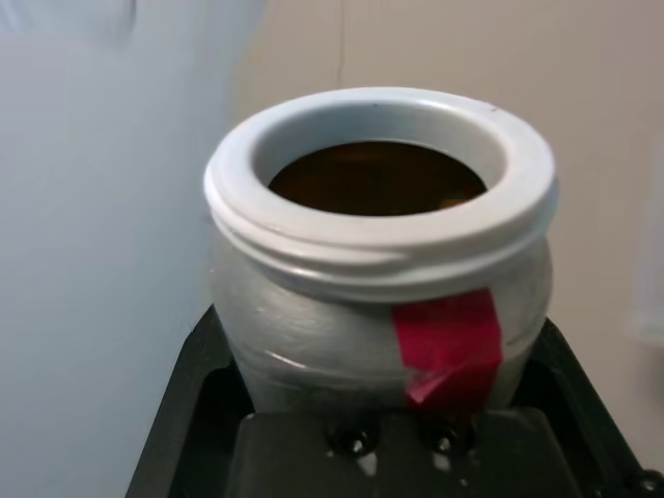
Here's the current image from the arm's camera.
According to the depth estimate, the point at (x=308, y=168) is 4in from the camera.
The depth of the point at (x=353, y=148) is 4in.
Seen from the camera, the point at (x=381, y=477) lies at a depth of 2in.
